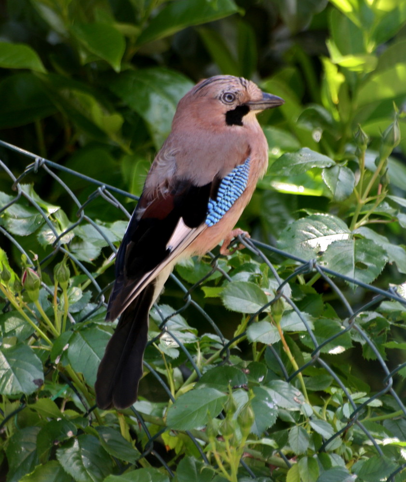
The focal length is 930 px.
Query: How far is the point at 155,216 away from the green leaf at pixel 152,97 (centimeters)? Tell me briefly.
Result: Estimated: 23.9 cm.
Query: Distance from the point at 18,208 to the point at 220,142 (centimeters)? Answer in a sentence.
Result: They're about 15.5 cm apart.
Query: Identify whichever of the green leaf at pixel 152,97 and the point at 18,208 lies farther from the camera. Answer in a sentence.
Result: The more distant is the green leaf at pixel 152,97.
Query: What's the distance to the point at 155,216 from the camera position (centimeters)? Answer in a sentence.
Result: The point at 155,216 sits about 60.2 cm away.
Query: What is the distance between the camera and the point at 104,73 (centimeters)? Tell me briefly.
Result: Roughly 87.5 cm from the viewpoint.
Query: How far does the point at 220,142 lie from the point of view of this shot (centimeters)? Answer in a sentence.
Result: It's about 66.5 cm away.
